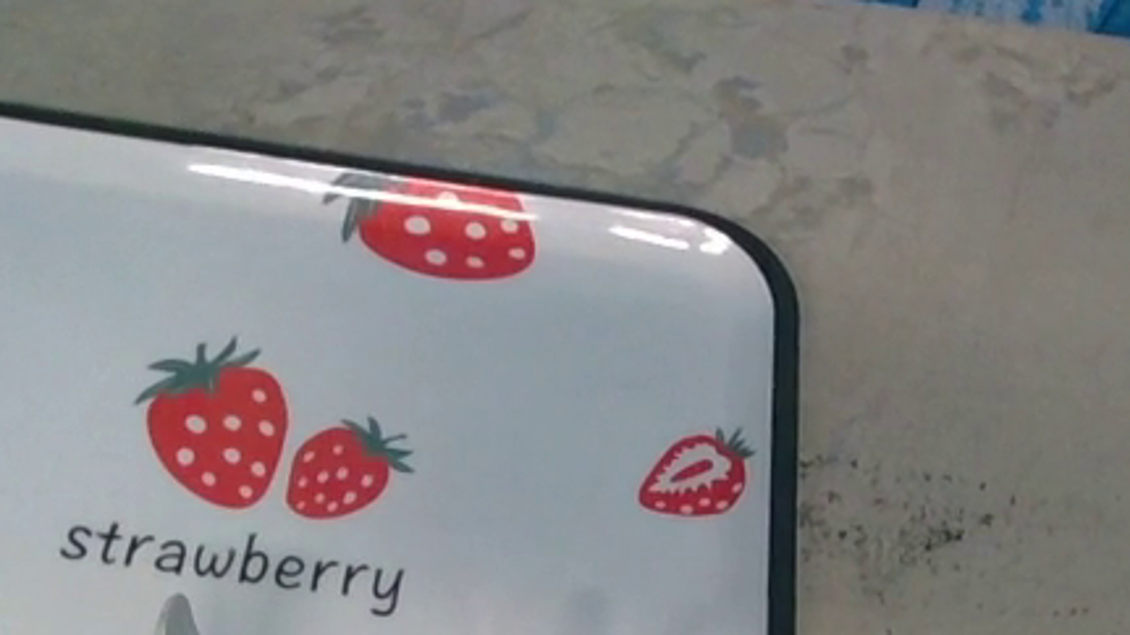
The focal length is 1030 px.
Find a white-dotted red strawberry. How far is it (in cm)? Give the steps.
Position in the image: (213, 408)
Endpoints: (155, 448), (284, 405)
Apparent size = √((284 − 155)² + (448 − 405)²) = 136 px
True size ≈ 4.5 cm
Distance from the camera = focal length × true size ÷ apparent size = 1030 × 4.5 ÷ 136 = 34.1 cm
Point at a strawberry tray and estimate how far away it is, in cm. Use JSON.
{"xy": [447, 434], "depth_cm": 35.7}
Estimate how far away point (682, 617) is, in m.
0.336
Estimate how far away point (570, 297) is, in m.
0.387
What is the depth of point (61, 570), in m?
0.322
